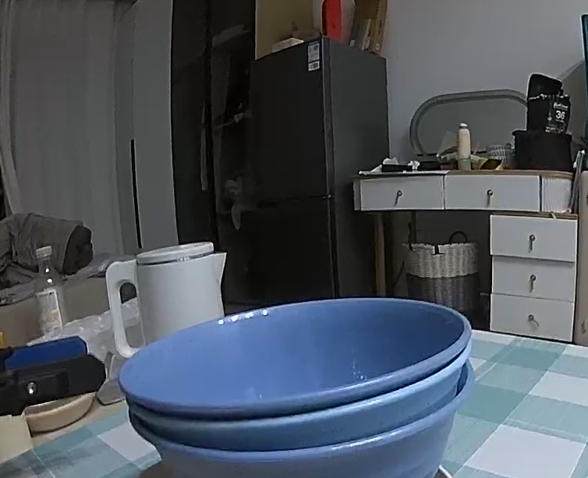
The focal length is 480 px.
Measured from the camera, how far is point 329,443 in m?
0.16

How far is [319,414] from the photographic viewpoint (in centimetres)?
15.6

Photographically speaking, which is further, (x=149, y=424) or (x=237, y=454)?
(x=149, y=424)

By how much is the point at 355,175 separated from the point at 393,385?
2.53m

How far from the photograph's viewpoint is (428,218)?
2456 millimetres

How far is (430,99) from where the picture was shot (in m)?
2.69

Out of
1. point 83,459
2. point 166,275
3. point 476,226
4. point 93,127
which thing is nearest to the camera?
point 83,459

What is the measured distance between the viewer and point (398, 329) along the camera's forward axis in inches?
11.51

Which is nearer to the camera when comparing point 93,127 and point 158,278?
point 158,278

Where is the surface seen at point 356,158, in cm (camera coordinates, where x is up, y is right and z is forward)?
(46.0, 33.7, 266.3)

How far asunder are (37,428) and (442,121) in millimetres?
2616

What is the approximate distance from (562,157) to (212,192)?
7.554 ft

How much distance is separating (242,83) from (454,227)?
1730mm

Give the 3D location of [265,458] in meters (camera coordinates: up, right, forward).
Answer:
(-0.078, -0.012, 0.158)

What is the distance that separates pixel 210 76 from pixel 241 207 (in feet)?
3.42

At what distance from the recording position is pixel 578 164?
174.3 cm

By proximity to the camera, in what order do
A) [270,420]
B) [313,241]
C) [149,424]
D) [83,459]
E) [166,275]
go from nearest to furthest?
[270,420] → [149,424] → [83,459] → [166,275] → [313,241]

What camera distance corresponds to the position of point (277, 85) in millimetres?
2749

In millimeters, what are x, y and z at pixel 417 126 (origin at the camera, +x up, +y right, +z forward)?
(698, 702, 2755)

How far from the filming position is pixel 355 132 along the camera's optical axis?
2668 mm

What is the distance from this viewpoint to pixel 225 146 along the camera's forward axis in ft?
10.75

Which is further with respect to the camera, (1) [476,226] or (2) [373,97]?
(2) [373,97]

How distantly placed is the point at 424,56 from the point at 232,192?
1512 mm
